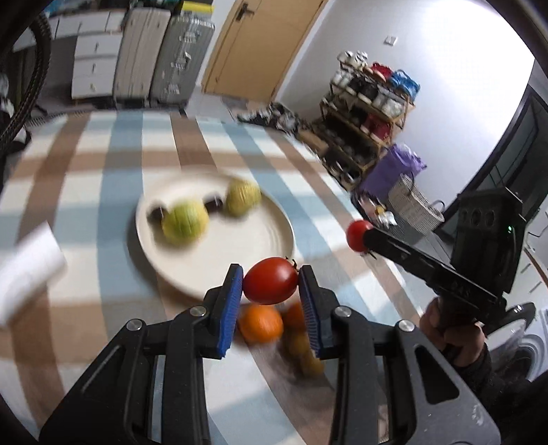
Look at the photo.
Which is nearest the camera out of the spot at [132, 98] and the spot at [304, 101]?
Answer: The spot at [132, 98] is the nearer one.
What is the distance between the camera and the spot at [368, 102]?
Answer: Estimated at 4.7 feet.
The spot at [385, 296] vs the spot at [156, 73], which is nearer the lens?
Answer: That's the spot at [385, 296].
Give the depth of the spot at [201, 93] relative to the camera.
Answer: 6.9 feet or so.
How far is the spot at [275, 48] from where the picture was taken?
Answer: It's 6.5 feet away.
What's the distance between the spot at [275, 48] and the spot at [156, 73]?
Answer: About 5.0 feet, straight-line.
